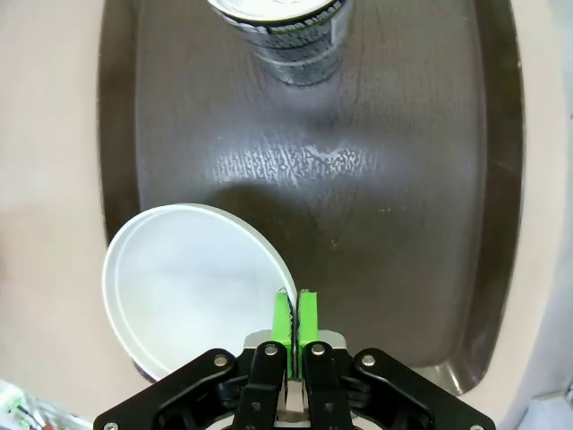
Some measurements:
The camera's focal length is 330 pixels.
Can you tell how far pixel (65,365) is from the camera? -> 28.5 cm.
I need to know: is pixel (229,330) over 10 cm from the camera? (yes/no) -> Yes.
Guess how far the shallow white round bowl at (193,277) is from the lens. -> 17.5 cm.
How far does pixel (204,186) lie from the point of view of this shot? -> 21.7 cm.
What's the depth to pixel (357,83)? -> 19.2 cm.
